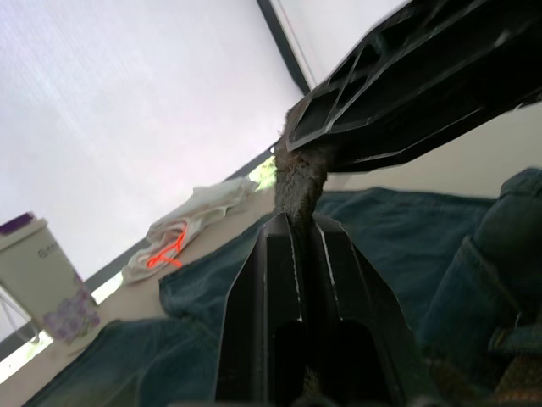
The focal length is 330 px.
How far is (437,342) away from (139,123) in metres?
0.902

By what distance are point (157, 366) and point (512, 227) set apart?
287mm

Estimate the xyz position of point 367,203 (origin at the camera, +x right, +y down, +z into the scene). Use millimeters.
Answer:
(112, 0, 389)

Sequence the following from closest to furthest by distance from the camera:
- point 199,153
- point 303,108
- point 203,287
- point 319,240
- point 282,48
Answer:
point 319,240 < point 303,108 < point 203,287 < point 199,153 < point 282,48

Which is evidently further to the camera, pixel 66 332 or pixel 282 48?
pixel 282 48

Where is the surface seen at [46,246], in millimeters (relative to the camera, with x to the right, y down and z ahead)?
(-286, 54, 418)

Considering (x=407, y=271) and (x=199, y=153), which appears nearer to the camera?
(x=407, y=271)

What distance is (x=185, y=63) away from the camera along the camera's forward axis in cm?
101.1

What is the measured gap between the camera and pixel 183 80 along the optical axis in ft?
3.312

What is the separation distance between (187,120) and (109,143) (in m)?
0.253

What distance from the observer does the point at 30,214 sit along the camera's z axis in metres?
0.419

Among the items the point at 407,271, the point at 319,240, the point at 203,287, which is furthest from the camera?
the point at 203,287

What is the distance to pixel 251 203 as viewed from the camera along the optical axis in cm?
68.1

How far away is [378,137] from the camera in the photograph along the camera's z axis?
0.090 metres

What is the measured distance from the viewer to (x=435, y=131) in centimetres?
8.4

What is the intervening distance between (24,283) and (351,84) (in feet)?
1.516

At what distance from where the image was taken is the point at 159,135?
0.932 metres

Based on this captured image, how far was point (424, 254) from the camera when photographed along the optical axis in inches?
10.26

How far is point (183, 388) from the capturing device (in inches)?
9.74

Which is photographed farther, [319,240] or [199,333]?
[199,333]

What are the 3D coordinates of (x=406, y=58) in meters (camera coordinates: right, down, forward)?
(0.030, -0.032, 0.074)

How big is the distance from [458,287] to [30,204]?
2.577 ft

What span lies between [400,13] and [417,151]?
1.34 inches
